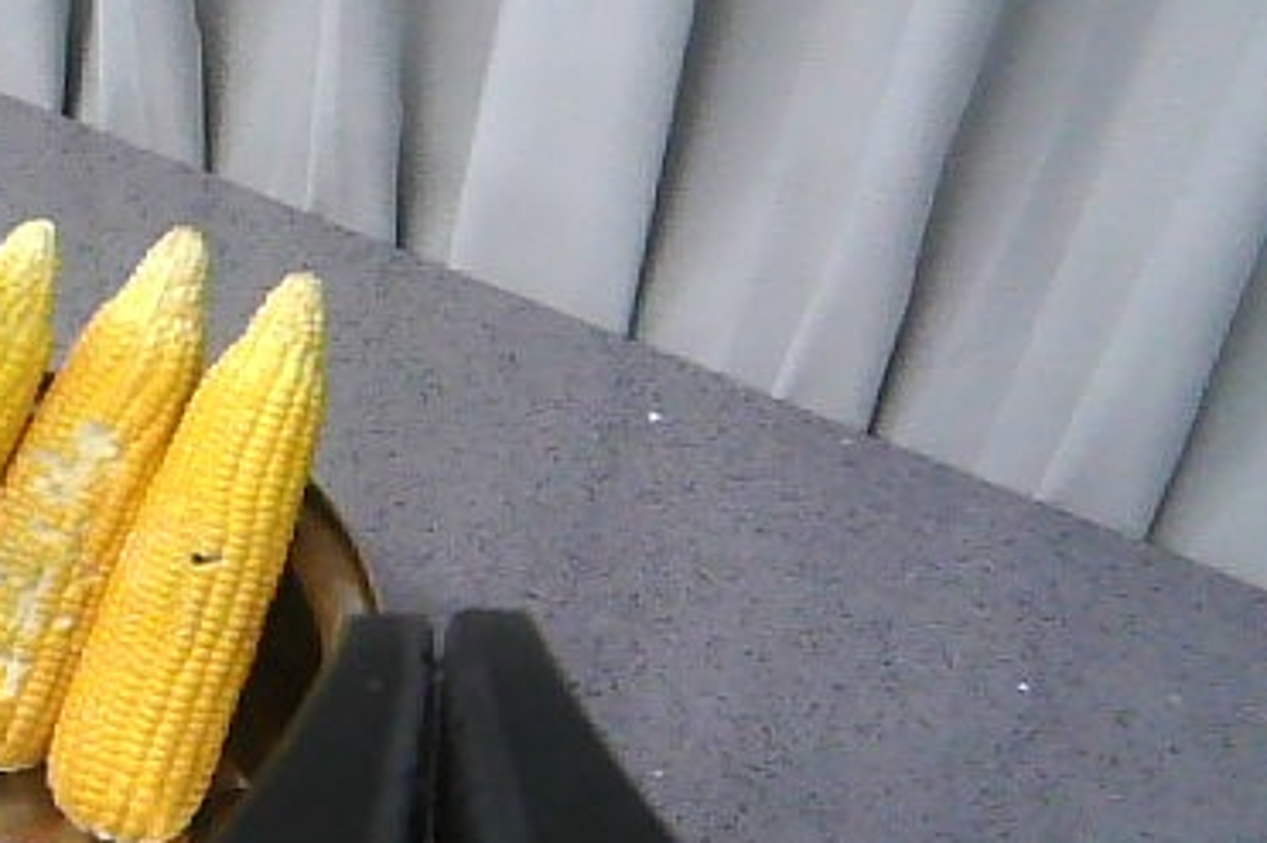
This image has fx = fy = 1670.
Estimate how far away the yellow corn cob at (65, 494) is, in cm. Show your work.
Physical size ≈ 4.1 cm
Opposite edges: (8, 471), (128, 520)
Size in the image = sqrt((128 - 8)^2 + (520 - 471)^2) = 130 px
Depth = focal length * physical size / size in the image = 1670 * 4.1 / 130 = 52.7 cm
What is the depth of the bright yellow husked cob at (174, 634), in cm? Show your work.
Physical size ≈ 17.8 cm
Opposite edges: (103, 834), (303, 274)
Size in the image = sqrt((303 - 103)^2 + (834 - 274)^2) = 595 px
Depth = focal length * physical size / size in the image = 1670 * 17.8 / 595 = 50.0 cm
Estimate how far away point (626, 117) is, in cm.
75.3
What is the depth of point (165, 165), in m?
0.903
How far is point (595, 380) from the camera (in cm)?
80.1
